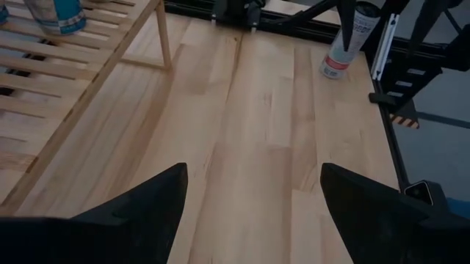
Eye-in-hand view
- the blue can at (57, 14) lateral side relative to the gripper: left
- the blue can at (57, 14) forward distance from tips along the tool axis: 19.9 centimetres
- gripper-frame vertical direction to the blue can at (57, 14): up
